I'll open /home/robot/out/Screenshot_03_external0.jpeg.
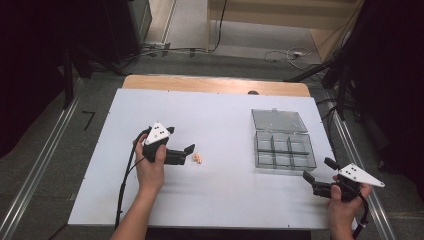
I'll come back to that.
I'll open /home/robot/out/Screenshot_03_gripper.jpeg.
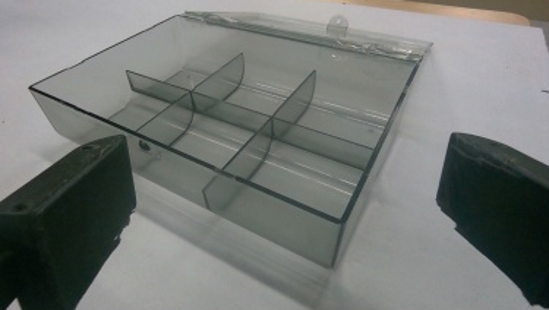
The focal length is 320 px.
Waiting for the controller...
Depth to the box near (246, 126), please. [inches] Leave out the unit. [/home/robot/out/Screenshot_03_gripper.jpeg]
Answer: 8.0
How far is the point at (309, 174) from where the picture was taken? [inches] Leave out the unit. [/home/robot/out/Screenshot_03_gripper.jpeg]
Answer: 7.0
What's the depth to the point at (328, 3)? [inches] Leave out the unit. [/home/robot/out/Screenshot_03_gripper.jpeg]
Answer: 15.1
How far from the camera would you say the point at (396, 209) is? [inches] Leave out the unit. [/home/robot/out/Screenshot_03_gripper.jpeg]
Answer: 6.4
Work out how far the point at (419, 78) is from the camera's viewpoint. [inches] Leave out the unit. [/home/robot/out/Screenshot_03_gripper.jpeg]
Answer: 10.0
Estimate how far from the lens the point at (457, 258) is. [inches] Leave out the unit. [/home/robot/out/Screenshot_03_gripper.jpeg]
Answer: 5.7
